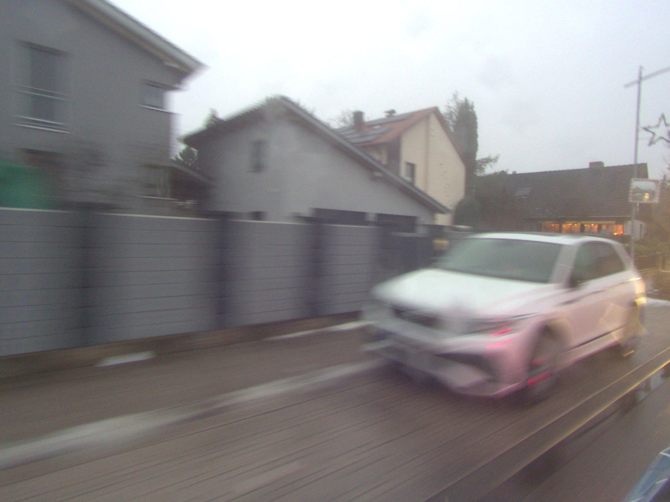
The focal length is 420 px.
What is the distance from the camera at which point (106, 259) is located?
4.48 metres

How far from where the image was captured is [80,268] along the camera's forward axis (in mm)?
4289

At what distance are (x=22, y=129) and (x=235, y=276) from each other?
10567mm

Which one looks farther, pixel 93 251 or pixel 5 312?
pixel 93 251

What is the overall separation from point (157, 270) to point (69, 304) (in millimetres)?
919

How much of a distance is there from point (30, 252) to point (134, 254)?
933mm

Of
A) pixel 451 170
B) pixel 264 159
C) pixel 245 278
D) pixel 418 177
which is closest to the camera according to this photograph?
pixel 245 278

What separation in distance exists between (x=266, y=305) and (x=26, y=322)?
2651 mm

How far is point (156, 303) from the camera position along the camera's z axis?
15.9ft

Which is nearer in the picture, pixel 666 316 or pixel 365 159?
pixel 666 316

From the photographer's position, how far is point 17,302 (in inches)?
158

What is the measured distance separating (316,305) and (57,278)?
130 inches

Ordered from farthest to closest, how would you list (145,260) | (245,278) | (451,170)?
(451,170), (245,278), (145,260)

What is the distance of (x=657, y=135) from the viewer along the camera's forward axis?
16.6m

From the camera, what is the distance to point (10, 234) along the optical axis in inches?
156

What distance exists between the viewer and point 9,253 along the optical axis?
13.0 ft

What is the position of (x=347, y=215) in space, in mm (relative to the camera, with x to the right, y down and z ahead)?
(476, -1260, 15283)

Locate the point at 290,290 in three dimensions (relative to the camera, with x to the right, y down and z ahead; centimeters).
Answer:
(-64, 55, 603)

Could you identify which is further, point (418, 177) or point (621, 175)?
point (621, 175)

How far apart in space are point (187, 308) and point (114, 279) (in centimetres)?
89

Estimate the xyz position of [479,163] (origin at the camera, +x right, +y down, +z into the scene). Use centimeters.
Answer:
(1258, -726, 3599)

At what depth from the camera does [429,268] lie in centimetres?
513

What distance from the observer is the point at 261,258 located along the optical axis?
5.71m
